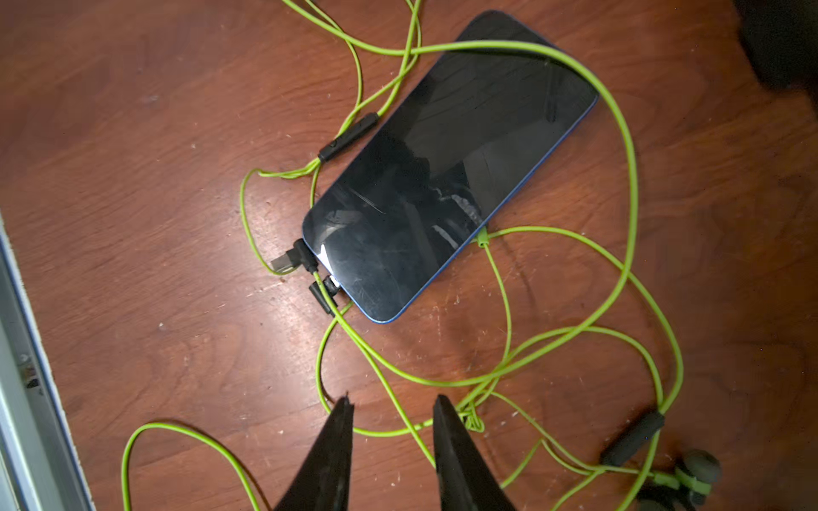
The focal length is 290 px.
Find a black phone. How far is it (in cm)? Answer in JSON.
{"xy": [452, 162], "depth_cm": 13.8}
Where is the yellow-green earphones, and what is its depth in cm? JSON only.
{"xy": [633, 187], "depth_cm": 13.5}
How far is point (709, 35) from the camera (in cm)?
13.4
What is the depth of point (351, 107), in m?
0.15
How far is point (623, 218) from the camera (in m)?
0.14
